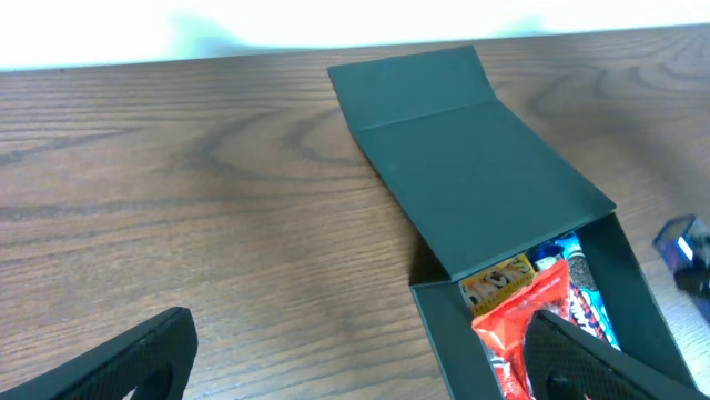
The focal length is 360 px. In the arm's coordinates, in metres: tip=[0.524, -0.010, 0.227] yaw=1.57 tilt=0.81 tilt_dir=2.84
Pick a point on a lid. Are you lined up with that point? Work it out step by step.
Lid: at (492, 195)
Spot straight below the gripper: (275, 319)
Error right in the picture ~ 0.185 m
Error up in the picture ~ 0.111 m
Picture right, in the arm's axes = (cos(yaw), sin(yaw)) = (cos(1.57), sin(1.57)) = (0.001, 1.000)
Picture up, in the arm's axes = (-sin(yaw), cos(yaw)) = (-1.000, 0.001)
Move = error right * picture right + error up * picture up = 0.185 * (0.001, 1.000) + 0.111 * (-1.000, 0.001) = (-0.111, 0.185) m
Goal = tip + move = (0.524, -0.010) + (-0.111, 0.185) = (0.413, 0.175) m
Distance to move = sqrt((-0.111)**2 + 0.185**2) = 0.216 m
Lined up (within 0.02 m)? 0.216 >= 0.02, so no
